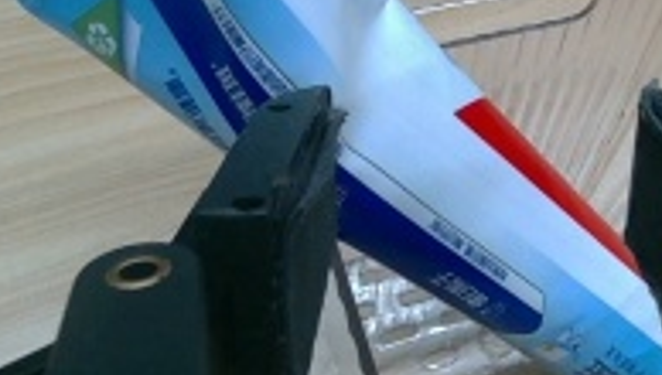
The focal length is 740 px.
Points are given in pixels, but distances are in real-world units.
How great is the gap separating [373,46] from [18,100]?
20.0 cm

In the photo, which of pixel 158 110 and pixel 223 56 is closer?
pixel 223 56

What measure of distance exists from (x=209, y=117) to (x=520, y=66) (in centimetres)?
10.1

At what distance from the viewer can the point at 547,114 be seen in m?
0.20

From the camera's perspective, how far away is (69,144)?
273 mm

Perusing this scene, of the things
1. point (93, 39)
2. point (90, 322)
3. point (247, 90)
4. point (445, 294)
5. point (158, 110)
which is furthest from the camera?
point (158, 110)

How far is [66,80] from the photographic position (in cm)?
28.7

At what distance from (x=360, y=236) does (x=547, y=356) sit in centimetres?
6.3

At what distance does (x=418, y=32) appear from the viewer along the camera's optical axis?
0.13 m

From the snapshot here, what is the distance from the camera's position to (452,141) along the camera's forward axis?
13.6 centimetres

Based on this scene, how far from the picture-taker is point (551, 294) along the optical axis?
15.4 cm

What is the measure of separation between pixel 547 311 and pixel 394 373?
0.280 feet

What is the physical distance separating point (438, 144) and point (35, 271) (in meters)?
0.16

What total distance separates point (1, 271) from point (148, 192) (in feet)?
0.16

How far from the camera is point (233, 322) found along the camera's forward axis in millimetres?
76

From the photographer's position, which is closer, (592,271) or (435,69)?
(435,69)

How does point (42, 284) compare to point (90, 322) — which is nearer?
point (90, 322)

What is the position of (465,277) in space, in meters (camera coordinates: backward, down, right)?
(-0.141, 0.017, 0.026)

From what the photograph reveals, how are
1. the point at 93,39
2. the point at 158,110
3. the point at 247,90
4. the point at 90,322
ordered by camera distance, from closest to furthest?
1. the point at 90,322
2. the point at 247,90
3. the point at 93,39
4. the point at 158,110

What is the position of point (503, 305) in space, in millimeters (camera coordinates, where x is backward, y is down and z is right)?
(-149, 23, 35)

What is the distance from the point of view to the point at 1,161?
26.9 centimetres

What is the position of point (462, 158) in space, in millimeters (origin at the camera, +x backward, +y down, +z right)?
(-137, -6, 25)

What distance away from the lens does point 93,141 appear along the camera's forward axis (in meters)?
0.27
